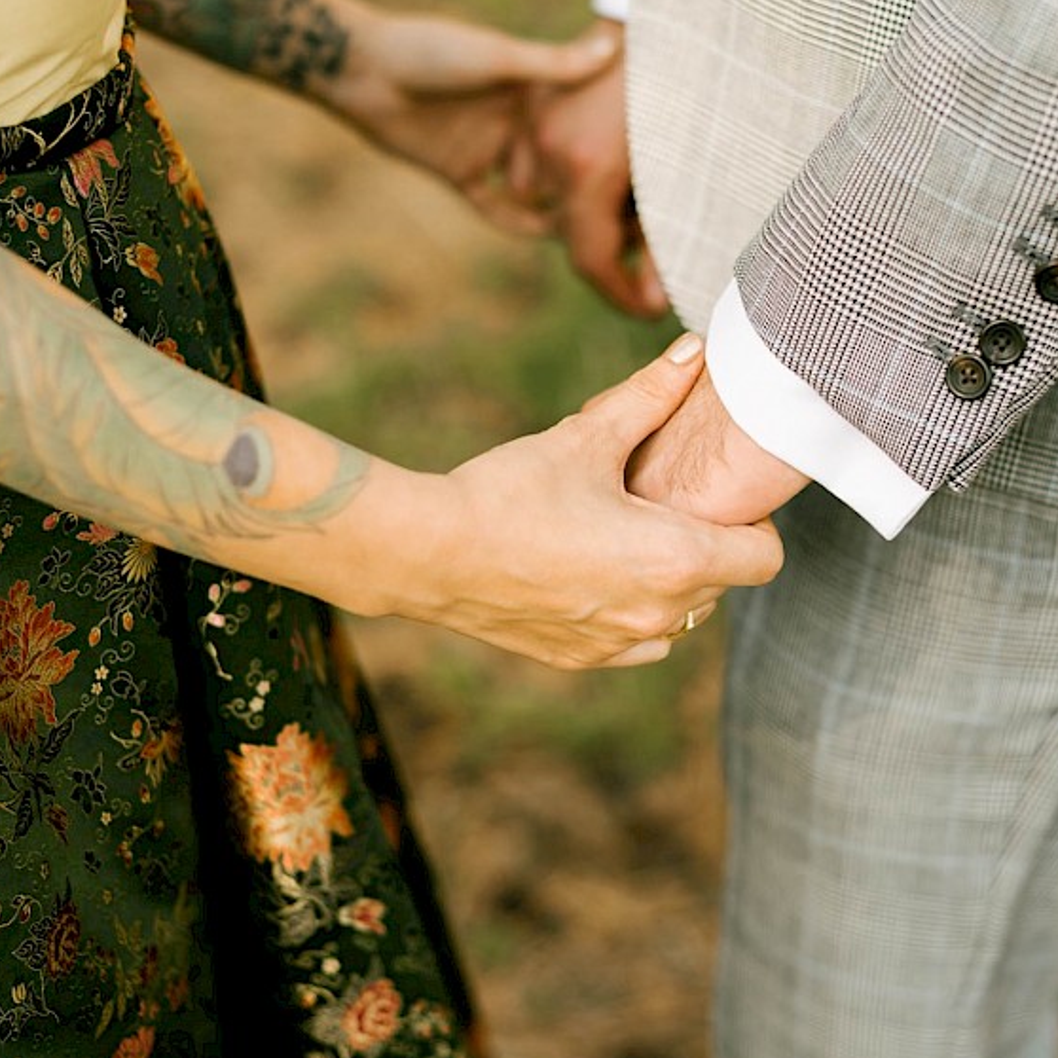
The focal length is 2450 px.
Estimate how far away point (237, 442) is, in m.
0.842
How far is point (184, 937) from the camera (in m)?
0.965
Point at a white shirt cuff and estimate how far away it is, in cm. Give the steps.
Position in the image: (804, 423)
Endpoints: (708, 328), (907, 524)
Apparent size = √((907 − 708)² + (524 − 328)²) = 279 px
Real size ≈ 10.3 cm
Distance = focal length × real size ÷ apparent size = 2450 × 10.3 ÷ 279 = 90.4 cm
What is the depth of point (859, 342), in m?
0.880
